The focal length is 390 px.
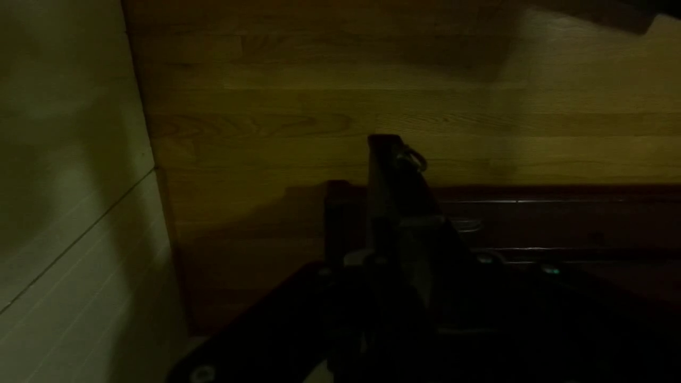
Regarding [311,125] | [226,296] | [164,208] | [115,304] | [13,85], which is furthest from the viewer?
[226,296]

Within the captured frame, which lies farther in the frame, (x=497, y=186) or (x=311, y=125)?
(x=497, y=186)

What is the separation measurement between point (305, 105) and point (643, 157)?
870 millimetres

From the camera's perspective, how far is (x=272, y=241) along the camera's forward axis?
1076 mm

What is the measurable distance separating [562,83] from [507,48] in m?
0.164

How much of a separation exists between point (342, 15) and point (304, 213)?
1.613ft

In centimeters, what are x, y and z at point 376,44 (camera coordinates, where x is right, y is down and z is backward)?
(7.4, -33.1, -86.3)

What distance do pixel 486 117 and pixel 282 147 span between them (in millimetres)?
500

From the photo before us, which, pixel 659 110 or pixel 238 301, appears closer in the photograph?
pixel 659 110

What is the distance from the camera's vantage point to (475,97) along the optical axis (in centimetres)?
92.1

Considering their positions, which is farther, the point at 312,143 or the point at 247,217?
the point at 247,217

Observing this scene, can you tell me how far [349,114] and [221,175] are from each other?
1.166 feet

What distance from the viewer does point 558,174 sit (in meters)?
1.015

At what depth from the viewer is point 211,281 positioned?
1.130 meters

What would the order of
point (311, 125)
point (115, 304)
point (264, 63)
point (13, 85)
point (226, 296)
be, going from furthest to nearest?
point (226, 296)
point (311, 125)
point (264, 63)
point (115, 304)
point (13, 85)

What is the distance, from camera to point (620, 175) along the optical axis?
1.023 meters

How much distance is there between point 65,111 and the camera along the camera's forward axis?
2.068 feet

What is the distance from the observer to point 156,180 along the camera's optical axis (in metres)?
0.965

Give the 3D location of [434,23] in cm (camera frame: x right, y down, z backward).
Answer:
(19.9, -37.2, -84.8)

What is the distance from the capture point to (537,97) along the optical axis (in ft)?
3.039

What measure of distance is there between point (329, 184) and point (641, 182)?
82.6 centimetres

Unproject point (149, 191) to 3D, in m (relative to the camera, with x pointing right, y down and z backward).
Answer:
(-0.459, -0.006, -0.925)

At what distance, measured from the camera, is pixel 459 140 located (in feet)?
3.167
